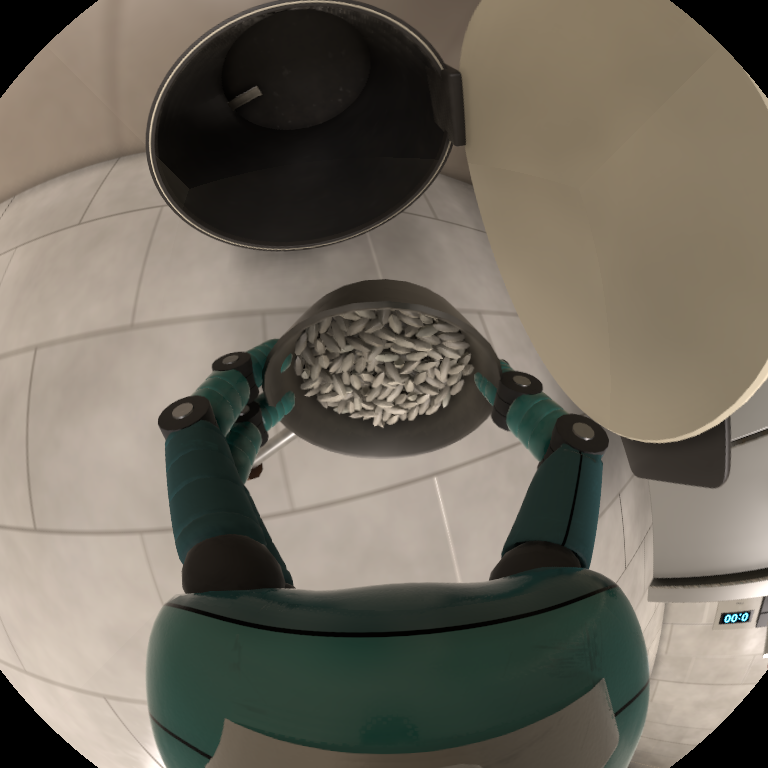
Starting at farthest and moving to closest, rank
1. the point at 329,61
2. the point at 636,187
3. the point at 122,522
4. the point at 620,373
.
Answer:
the point at 329,61 → the point at 122,522 → the point at 620,373 → the point at 636,187

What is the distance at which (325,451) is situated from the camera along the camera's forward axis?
0.260 m

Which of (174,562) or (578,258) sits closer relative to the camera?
(578,258)

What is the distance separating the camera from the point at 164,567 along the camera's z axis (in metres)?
0.164

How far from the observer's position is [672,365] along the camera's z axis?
66 mm

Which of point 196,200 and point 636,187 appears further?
point 196,200

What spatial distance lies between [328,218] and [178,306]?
190 millimetres

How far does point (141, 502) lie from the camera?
17.5 centimetres

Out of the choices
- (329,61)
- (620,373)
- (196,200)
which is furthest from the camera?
(329,61)

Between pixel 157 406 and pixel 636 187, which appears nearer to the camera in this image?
pixel 636 187

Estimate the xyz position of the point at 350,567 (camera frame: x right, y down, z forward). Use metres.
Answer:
(-0.031, 0.171, 0.230)

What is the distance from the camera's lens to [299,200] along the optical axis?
0.956 ft

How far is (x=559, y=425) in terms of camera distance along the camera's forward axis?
78 millimetres

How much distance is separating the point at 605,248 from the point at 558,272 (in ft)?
0.161

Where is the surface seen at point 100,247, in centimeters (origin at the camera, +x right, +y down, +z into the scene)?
(-36.4, -17.5, 21.0)

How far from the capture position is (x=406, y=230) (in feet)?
1.345

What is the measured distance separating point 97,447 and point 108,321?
0.133 m

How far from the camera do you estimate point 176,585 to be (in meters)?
0.162

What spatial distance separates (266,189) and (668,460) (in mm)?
433

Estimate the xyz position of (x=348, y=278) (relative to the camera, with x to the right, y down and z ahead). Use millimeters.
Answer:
(-43, -129, 334)

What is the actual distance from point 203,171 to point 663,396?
0.398 m

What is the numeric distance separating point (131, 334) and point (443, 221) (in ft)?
1.665

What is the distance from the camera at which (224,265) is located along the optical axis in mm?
276
